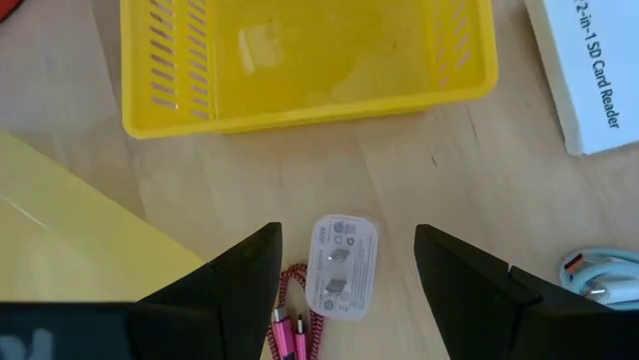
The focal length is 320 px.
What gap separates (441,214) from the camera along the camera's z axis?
16.6cm

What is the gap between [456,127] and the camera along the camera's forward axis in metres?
0.166

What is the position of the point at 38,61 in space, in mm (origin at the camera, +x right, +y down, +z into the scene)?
(-209, -90, 236)

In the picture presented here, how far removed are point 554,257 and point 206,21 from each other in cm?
22.3

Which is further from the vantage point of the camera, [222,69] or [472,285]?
[222,69]

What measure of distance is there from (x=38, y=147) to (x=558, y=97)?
32.9 cm

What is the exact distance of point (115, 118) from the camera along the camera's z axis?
218 millimetres

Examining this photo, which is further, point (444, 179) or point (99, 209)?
point (99, 209)

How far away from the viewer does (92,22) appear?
226 mm

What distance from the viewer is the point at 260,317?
7.1cm

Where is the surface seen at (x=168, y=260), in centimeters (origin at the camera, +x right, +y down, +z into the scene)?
(-9.6, 4.7, 20.0)

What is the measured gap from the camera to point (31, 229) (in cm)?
22.9

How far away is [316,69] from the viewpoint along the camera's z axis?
0.605ft

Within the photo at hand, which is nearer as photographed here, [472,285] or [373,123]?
[472,285]

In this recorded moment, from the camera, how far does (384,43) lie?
0.176 metres

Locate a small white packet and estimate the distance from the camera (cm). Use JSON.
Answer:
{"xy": [342, 265], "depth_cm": 13.5}

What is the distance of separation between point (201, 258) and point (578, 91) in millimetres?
213

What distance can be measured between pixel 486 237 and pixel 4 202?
323 mm
